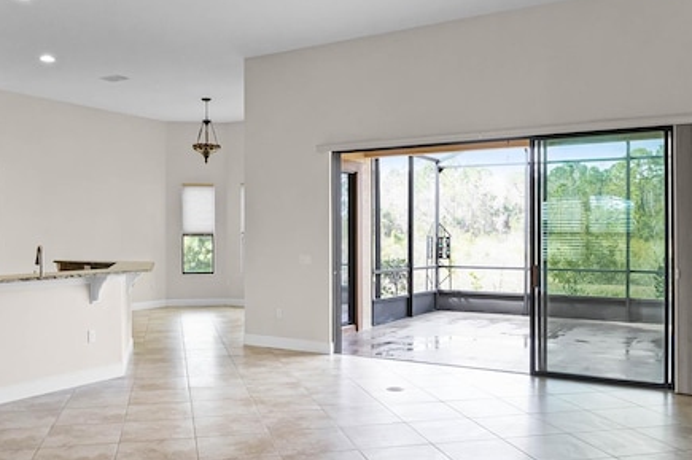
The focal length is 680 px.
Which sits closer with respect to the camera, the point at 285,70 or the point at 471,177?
the point at 285,70

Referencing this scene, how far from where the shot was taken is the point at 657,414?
4.92 metres

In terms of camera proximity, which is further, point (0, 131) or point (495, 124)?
point (0, 131)

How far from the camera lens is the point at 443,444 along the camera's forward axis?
14.0 ft

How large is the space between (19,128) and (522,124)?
281 inches

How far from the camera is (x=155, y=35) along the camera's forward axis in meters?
6.86

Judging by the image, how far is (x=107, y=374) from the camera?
616 centimetres

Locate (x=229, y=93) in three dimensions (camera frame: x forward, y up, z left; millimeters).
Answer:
(9622, 1945, 1650)

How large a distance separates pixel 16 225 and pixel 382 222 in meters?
5.17

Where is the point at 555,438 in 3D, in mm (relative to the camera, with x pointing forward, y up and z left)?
(4377, -1323, -1334)

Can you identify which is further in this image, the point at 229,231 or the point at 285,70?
the point at 229,231

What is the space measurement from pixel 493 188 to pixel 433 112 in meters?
5.70

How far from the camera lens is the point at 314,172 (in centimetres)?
740

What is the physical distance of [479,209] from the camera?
12144mm

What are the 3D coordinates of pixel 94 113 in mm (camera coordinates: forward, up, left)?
(10680, 1837, 3971)

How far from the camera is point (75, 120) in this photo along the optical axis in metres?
10.4

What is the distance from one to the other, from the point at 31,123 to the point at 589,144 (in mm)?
7727

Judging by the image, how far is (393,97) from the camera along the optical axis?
22.6 feet

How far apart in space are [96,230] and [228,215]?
92.4 inches

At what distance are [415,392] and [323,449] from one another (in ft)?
5.25

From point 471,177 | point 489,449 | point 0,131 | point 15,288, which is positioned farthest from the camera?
point 471,177

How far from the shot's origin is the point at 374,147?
702 centimetres

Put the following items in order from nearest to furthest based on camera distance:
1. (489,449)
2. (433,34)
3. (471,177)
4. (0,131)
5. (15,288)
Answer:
(489,449) → (15,288) → (433,34) → (0,131) → (471,177)
